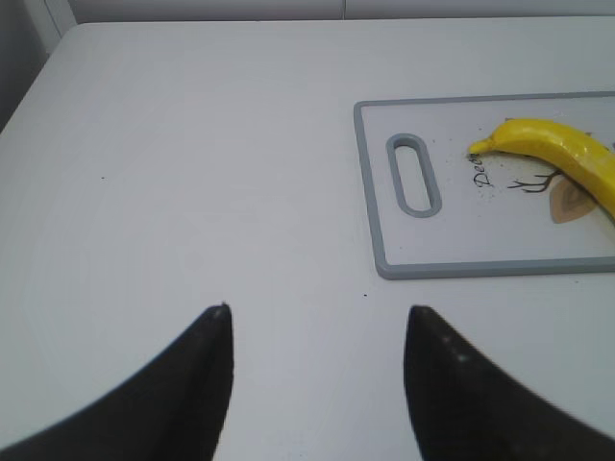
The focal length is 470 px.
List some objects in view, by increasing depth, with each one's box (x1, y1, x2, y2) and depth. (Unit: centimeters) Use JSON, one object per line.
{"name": "gray cutting board", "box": [355, 92, 615, 279], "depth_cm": 41.9}
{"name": "yellow banana", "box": [469, 119, 615, 218], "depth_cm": 42.5}

